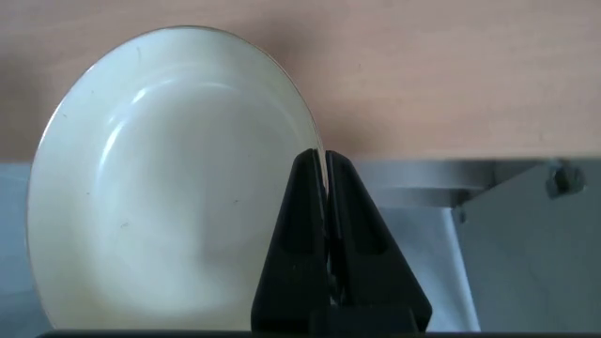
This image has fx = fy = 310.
Can you see whether the spot at pixel x=485, y=302 or the spot at pixel x=518, y=37 is farther from the camera? Return JSON.

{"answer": "spot at pixel x=485, y=302"}

Is the spot at pixel x=547, y=177 farther from the camera than the spot at pixel x=503, y=271, or is it the other way around? Return JSON.

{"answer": "spot at pixel x=503, y=271"}

Q: distance between the spot at pixel x=547, y=177 and the spot at pixel x=325, y=32 (cm)? A rough figure will do. Return JSON.

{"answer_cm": 30}

Checking: how far is the spot at pixel x=250, y=15 from the spot at pixel x=503, y=271 (cm)? A rough figure will do. Return JSON.

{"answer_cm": 56}

Is the spot at pixel x=454, y=299 or the spot at pixel x=250, y=15 the nearer one? Return JSON.

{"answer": "spot at pixel x=250, y=15"}

How far back from the lens is the spot at pixel x=325, y=32 (cm)? A rough figure will do. Return JSON.

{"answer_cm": 25}

Judging from the image, how far is the spot at pixel x=485, y=302 from the spot at pixel x=454, y=299 (cm)? A rough figure will do. Return JSON.

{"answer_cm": 25}

